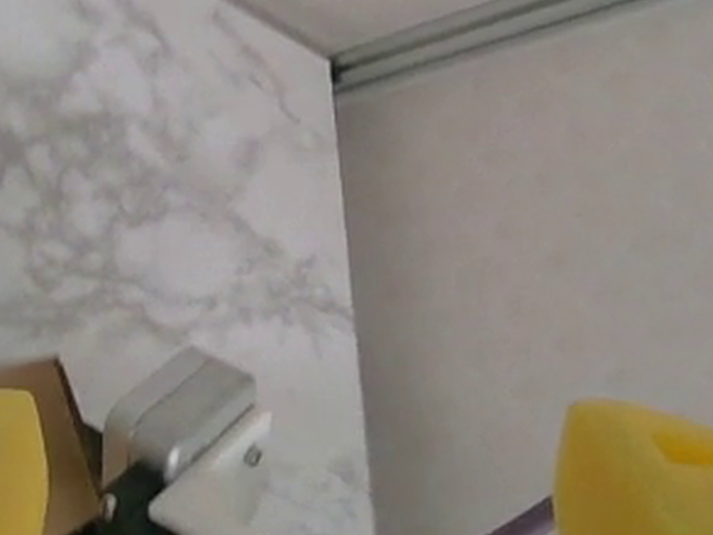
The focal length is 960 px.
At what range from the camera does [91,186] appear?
1.789 ft

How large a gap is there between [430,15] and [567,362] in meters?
0.317

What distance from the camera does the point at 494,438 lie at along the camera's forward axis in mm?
785

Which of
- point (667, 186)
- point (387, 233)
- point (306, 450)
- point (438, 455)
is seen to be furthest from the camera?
point (387, 233)

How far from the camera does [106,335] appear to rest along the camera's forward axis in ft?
1.762

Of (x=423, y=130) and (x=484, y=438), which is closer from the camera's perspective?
(x=484, y=438)

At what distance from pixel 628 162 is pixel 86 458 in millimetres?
569

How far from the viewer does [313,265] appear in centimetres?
75.4

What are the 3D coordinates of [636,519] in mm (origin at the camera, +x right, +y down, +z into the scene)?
(22, 19, 79)

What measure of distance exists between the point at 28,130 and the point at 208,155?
0.166 meters

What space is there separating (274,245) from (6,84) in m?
0.259

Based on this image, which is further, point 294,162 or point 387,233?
point 387,233

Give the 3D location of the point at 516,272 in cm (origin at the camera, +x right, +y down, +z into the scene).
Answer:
(13.0, 0.2, 79.7)

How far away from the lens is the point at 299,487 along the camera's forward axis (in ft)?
2.238

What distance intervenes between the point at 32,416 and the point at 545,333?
70.9 centimetres

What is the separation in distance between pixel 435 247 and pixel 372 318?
0.083 metres

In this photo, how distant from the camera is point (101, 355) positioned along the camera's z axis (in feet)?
1.741

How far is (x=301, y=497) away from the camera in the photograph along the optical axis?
684 millimetres

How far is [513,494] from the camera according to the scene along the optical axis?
0.771 m

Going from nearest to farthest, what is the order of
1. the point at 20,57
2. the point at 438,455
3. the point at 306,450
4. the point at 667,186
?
1. the point at 20,57
2. the point at 306,450
3. the point at 667,186
4. the point at 438,455

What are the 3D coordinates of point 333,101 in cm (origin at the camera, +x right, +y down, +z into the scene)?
(-2.2, -15.5, 88.3)

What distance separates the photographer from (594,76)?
79.2 cm
